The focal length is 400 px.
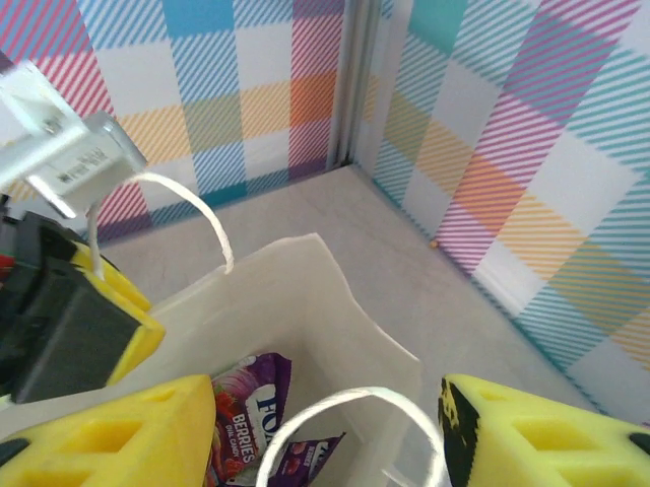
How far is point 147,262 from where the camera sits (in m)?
0.574

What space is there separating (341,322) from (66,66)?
1.422 ft

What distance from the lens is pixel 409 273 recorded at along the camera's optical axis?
0.599 metres

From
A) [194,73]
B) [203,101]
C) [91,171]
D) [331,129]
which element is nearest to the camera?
[91,171]

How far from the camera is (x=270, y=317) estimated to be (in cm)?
33.8

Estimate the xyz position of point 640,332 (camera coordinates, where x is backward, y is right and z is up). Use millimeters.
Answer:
(-426, 345, -94)

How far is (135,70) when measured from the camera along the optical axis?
0.494m

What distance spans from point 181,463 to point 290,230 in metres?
0.566

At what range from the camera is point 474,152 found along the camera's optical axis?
534 millimetres

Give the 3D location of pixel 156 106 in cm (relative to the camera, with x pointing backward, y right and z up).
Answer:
(-54.0, -22.2, 18.9)

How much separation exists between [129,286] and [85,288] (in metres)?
0.059

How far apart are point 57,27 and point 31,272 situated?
0.397m

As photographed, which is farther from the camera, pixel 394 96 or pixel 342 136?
pixel 342 136

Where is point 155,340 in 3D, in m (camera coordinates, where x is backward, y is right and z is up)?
(-0.211, -0.087, -0.051)

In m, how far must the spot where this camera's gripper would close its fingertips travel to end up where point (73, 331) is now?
0.135

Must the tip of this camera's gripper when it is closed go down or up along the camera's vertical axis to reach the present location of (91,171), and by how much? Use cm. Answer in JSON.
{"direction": "up", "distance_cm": 6.5}

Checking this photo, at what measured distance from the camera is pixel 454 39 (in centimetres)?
49.9

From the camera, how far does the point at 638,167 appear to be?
14.79 inches

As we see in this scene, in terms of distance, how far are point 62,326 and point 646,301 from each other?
1.673 ft

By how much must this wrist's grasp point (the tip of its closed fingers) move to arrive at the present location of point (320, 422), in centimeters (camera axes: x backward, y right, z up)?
(-31.5, -0.1, -14.7)

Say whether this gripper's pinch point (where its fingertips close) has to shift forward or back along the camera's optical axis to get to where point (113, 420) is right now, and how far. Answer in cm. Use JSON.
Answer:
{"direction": "back", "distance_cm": 2.2}

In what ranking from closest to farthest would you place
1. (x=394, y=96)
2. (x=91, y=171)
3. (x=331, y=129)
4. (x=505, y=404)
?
(x=505, y=404)
(x=91, y=171)
(x=394, y=96)
(x=331, y=129)

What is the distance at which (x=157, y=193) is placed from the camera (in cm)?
64.1

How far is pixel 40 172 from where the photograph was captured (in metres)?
0.151

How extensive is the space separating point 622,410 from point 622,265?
7.49 inches

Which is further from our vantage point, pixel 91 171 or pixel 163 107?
pixel 163 107

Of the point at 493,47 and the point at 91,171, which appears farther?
the point at 493,47
